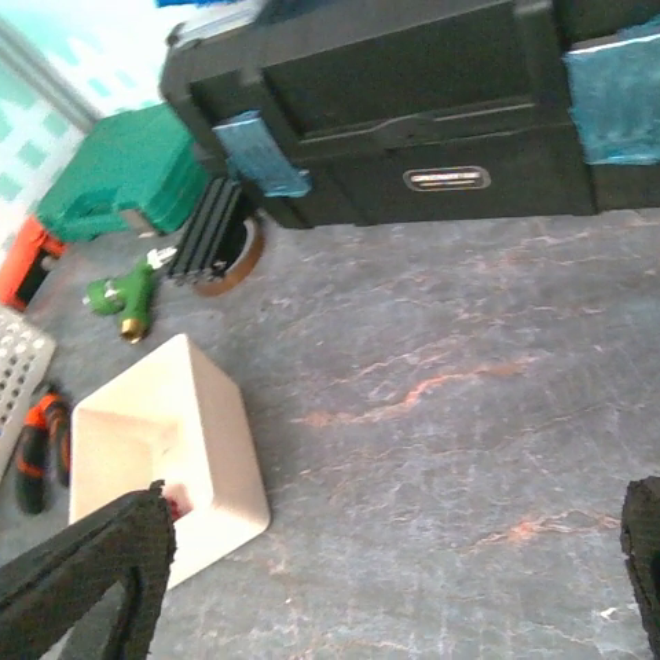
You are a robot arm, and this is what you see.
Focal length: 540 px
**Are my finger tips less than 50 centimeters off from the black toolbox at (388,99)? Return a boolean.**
true

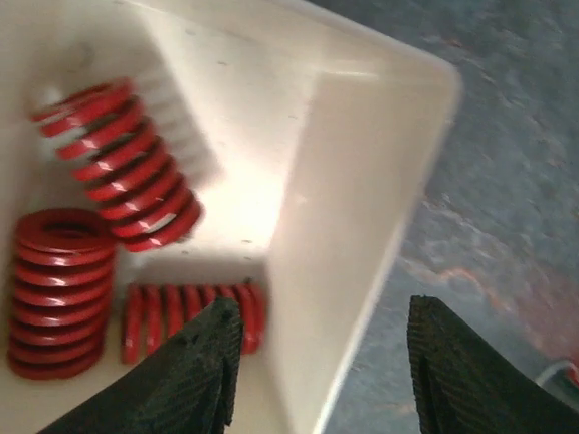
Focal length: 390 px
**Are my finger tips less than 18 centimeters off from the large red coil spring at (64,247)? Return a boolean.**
true

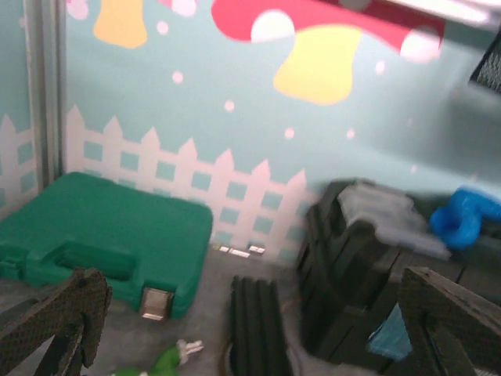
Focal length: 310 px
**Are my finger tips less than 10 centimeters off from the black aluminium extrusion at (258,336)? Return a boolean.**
false

